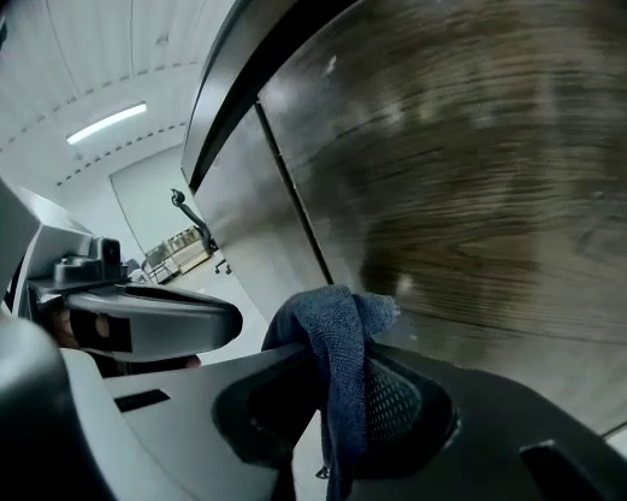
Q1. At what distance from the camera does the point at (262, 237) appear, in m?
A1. Approx. 0.24 m

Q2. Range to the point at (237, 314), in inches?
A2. Approx. 5 in

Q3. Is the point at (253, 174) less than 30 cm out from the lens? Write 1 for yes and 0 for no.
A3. 1

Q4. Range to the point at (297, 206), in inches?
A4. Approx. 6 in

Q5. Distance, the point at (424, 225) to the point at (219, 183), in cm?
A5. Approx. 27 cm

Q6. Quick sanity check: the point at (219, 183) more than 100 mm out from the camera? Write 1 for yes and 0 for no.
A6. 1

